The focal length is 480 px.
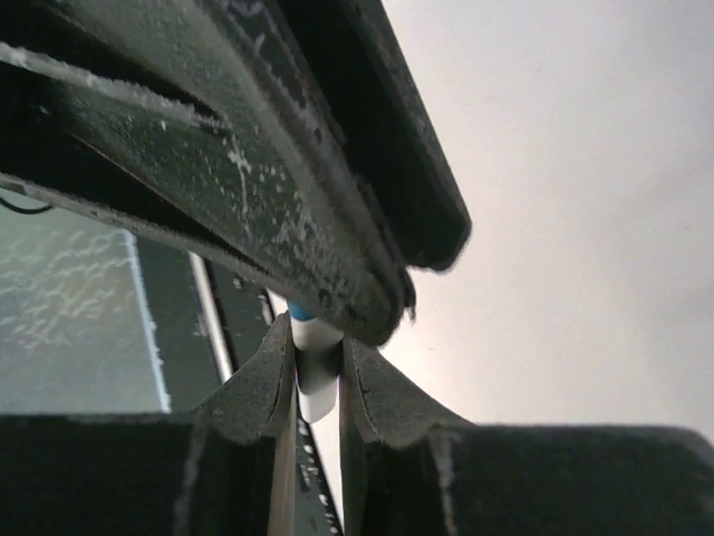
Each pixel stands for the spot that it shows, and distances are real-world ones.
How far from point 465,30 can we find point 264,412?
1.029 feet

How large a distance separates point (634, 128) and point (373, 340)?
25.7cm

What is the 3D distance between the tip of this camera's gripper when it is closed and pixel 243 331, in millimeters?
231

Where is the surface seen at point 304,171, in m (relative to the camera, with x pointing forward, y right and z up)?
(0.060, -0.007, 0.012)

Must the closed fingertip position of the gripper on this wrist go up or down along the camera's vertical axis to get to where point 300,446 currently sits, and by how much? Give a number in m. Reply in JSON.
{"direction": "down", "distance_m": 0.105}

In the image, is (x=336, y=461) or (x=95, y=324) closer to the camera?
(x=336, y=461)

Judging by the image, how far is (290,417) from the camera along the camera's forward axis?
8.5 cm

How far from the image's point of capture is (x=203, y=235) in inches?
2.99

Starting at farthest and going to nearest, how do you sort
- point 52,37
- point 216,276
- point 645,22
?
point 216,276 > point 645,22 > point 52,37

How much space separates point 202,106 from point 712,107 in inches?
11.11

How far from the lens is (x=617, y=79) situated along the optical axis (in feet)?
0.897

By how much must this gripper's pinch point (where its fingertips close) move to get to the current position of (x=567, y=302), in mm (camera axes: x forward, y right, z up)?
(120, 126, -2)

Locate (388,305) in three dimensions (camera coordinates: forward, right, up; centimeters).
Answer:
(6.9, 0.4, -0.5)

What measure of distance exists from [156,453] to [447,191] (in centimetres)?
5.6

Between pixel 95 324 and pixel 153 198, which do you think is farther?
pixel 95 324

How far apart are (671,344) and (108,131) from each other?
0.874 feet

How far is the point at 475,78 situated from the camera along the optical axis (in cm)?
31.1

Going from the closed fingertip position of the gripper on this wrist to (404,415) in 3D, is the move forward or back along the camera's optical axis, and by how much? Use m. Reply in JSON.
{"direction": "back", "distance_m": 0.074}

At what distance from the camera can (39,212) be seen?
0.515 m

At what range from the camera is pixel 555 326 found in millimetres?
270

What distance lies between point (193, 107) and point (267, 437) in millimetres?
43

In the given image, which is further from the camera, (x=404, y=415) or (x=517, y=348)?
(x=517, y=348)

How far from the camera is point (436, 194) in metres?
0.076

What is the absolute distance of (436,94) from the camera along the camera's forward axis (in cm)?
32.1

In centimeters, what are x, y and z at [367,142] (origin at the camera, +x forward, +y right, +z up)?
(7.6, 0.2, 2.0)

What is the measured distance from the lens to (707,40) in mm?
257

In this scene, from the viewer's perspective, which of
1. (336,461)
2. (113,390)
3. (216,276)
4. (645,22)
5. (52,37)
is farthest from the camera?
(113,390)
